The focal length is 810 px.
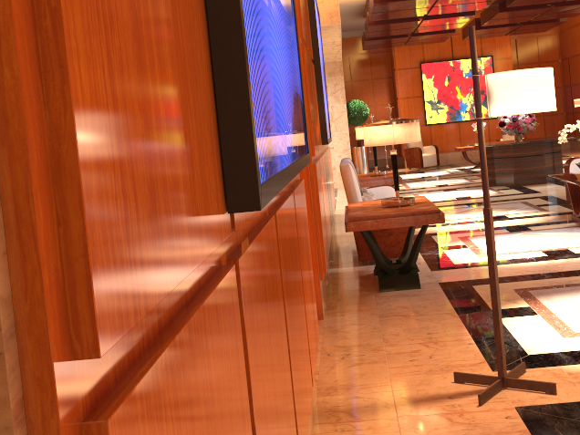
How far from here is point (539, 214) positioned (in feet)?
31.6

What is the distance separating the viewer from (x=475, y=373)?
13.1ft

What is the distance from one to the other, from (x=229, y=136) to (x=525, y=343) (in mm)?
3450

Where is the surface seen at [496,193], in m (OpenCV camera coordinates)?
(3.27, -0.37, 12.69)

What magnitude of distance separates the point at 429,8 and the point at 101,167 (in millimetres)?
14653

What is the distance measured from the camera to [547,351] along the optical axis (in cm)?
421

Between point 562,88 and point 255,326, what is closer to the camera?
point 255,326

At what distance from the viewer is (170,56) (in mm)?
1013

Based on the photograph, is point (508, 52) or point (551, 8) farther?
point (508, 52)

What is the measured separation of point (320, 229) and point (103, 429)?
4821 mm

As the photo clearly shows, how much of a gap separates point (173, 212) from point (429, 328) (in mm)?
4138

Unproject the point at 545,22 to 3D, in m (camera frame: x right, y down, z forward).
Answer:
(6.04, -4.60, 18.64)

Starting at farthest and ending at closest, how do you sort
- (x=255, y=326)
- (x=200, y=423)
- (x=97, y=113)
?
(x=255, y=326) → (x=200, y=423) → (x=97, y=113)

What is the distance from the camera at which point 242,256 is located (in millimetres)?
1501

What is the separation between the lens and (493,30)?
756 inches

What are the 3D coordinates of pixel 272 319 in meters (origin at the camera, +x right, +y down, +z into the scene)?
(-0.04, 0.24, 1.91)

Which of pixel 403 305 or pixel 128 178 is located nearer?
pixel 128 178

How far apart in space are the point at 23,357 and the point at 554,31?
25.1 meters

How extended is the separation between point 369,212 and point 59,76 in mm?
5582

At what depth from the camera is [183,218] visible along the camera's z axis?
1.01 metres

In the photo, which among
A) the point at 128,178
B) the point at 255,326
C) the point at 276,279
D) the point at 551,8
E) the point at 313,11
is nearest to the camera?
the point at 128,178

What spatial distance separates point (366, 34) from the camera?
1769 cm

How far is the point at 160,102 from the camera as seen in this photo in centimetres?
94
